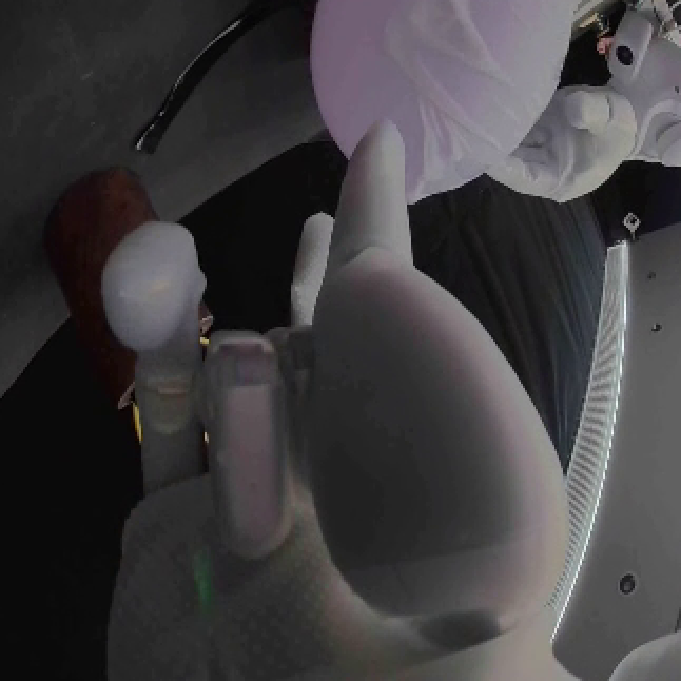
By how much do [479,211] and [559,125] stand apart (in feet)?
3.36

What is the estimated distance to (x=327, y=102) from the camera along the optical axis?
0.16 metres

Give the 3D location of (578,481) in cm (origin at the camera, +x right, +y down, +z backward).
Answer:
(130.5, 67.2, -117.8)

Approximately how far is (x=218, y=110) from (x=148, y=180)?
74 mm

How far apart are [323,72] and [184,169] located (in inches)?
5.91

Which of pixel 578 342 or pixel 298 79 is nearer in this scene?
pixel 298 79

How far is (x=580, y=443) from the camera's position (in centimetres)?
128.1

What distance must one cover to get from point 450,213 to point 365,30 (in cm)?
101.3

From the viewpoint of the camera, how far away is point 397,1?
9.7 cm

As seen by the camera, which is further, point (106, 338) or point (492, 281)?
point (492, 281)

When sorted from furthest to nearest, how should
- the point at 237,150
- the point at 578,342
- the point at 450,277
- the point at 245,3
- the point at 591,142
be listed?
the point at 578,342
the point at 450,277
the point at 237,150
the point at 591,142
the point at 245,3

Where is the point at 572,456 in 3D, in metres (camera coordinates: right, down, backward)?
(1.337, 0.583, -1.280)

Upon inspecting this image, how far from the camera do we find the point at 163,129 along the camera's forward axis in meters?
0.15

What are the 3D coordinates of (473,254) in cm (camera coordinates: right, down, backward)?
(53.3, -27.2, -103.7)

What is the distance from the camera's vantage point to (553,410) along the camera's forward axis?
1221 mm

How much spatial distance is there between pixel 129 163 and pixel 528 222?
1.64 meters

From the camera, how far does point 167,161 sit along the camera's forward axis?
19.1 cm

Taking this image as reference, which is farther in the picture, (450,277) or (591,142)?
(450,277)

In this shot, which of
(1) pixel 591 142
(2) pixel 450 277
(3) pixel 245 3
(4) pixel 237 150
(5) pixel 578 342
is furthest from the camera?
(5) pixel 578 342

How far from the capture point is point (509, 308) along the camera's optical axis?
1107 mm

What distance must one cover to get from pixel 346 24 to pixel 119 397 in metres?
0.23

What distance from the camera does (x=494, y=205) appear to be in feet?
3.71

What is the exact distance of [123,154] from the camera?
5.76 inches
